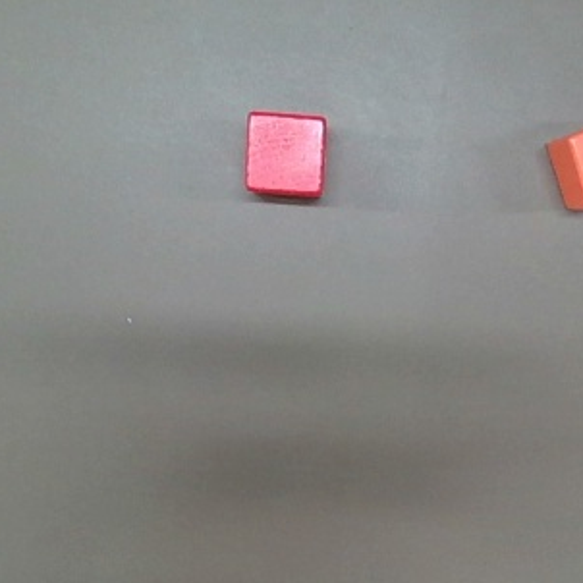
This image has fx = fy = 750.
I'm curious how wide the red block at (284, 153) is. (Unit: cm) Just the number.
4.9

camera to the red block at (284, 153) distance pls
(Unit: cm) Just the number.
47.2

